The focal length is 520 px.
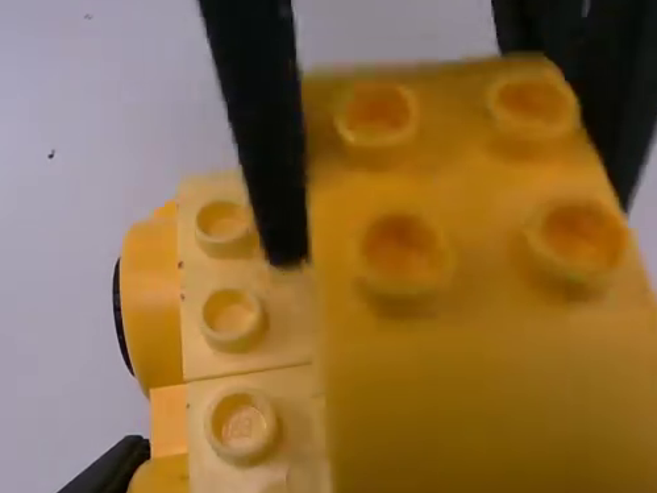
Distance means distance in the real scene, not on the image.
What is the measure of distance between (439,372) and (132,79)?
0.517 feet

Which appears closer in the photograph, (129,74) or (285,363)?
(285,363)

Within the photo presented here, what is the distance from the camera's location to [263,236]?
63 millimetres

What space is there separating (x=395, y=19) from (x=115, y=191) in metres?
0.116

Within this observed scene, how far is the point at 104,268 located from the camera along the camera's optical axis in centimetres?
12.8

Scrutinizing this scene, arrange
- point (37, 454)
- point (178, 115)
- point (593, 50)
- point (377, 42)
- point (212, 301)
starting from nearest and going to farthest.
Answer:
point (593, 50) → point (212, 301) → point (37, 454) → point (178, 115) → point (377, 42)

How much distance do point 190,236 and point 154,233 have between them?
0.036 feet

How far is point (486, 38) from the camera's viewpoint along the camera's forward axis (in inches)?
7.25

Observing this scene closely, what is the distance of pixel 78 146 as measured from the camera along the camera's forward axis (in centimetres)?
15.2

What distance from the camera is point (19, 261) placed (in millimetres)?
129

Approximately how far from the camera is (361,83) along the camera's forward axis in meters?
0.062

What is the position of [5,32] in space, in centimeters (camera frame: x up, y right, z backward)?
(7.5, -11.4, -18.2)

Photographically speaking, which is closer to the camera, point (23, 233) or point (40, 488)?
point (40, 488)

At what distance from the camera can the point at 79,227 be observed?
0.444 feet

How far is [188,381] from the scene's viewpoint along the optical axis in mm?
75

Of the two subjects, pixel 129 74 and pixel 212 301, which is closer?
pixel 212 301

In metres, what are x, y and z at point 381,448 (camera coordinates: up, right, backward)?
(-0.018, 0.005, -0.046)

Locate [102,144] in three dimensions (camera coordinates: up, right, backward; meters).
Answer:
(0.030, -0.067, -0.152)

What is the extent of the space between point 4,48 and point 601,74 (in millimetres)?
191

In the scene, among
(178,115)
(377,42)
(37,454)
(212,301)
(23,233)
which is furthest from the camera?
(377,42)

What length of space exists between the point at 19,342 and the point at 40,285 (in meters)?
0.015

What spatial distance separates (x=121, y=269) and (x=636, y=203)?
0.440 ft

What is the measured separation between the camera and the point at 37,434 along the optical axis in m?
0.105
